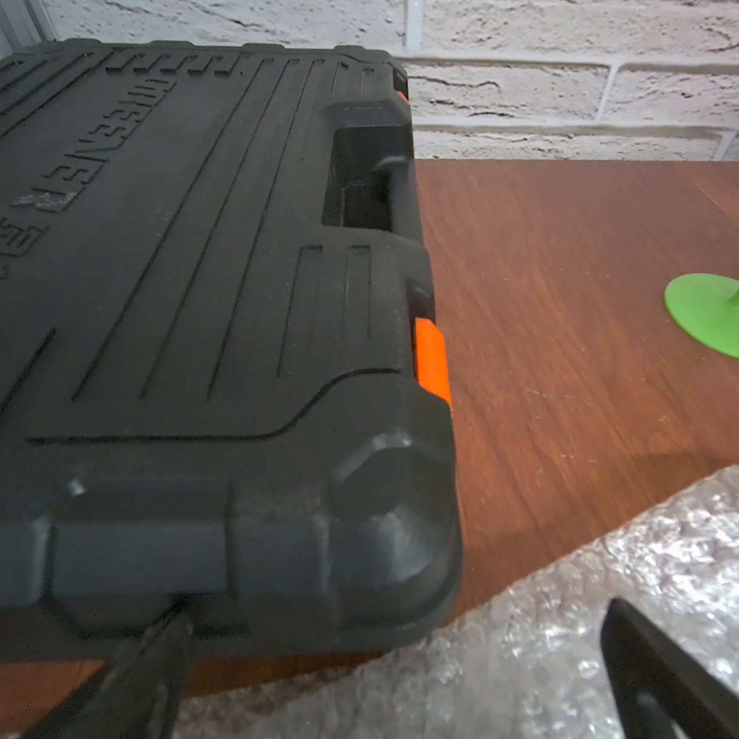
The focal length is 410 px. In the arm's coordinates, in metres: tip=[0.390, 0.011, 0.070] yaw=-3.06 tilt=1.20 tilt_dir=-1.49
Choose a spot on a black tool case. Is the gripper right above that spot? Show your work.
Black tool case: at (129, 414)
Where the gripper would land: (402, 612)
Error right in the image ≈ -0.066 m
Error up in the image ≈ 0.035 m
Image right, in the arm's axes = (cos(yaw), sin(yaw)) = (cos(-3.06), sin(-3.06)) = (-0.997, -0.082)
Image up, in the arm's axes = (-sin(yaw), cos(yaw)) = (0.082, -0.997)
Move = error right × image right + error up × image up = -0.066 × (-0.997, -0.082) + 0.035 × (0.082, -0.997) = (0.069, -0.029) m
Target = tip + move = (0.390, 0.011) + (0.069, -0.029) = (0.459, -0.018) m
Length of the move = √(0.069² + (-0.029)²) = 0.075 m
Lined up (within 0.02 m)? 0.075 ≥ 0.02, so no
